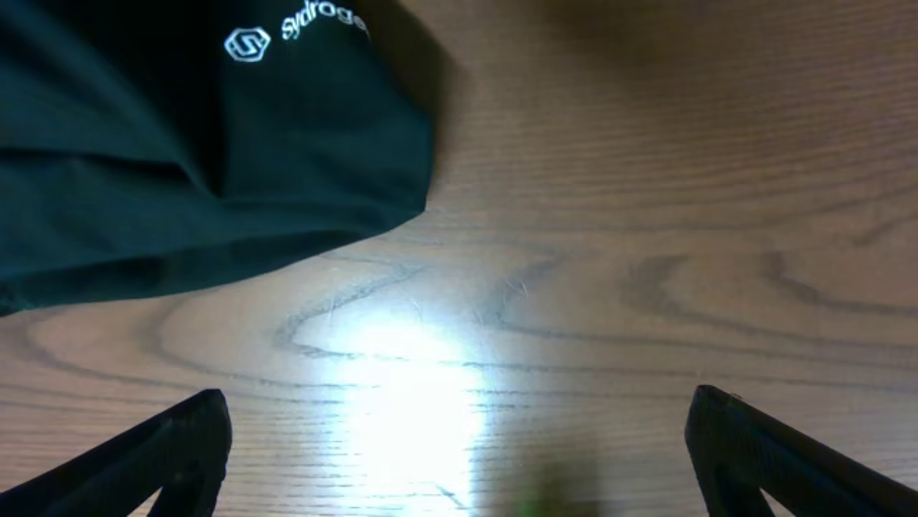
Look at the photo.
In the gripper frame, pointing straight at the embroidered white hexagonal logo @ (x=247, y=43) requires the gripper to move up.
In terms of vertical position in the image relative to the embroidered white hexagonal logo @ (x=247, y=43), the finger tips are further down.
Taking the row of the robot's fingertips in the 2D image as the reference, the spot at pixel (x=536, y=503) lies below it.
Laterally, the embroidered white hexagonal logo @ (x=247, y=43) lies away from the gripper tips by 10.9 centimetres to the left.
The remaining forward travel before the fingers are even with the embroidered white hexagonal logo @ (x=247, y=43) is 19.1 centimetres.
